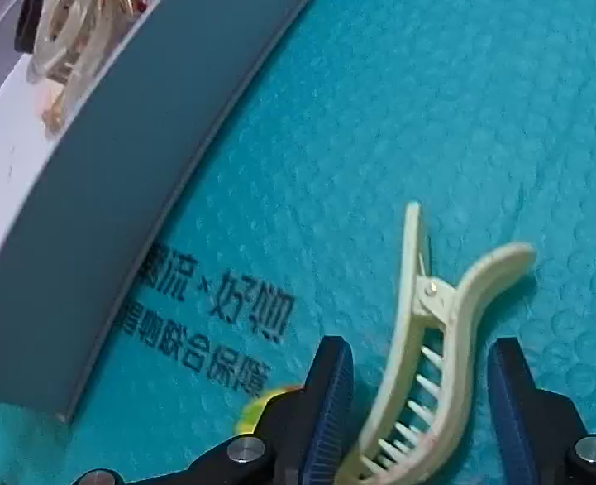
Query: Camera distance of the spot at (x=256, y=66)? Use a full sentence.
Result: In camera coordinates, the spot at (x=256, y=66) has a depth of 193 millimetres.
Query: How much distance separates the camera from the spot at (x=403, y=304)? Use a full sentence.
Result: The image puts the spot at (x=403, y=304) at a depth of 126 millimetres.
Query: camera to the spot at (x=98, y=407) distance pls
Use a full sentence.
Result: From where the picture was taken, the spot at (x=98, y=407) is about 169 millimetres away.
